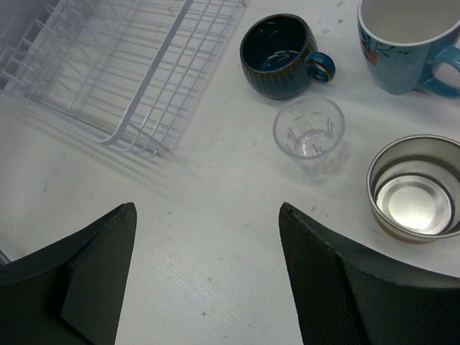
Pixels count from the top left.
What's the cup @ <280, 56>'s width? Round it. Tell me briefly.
The span of the cup @ <280, 56> from edge to edge is 3 inches.
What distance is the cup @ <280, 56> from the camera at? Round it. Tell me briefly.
The cup @ <280, 56> lies at roughly 16 inches from the camera.
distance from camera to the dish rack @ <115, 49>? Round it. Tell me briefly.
The distance between the lens and the dish rack @ <115, 49> is 22 inches.
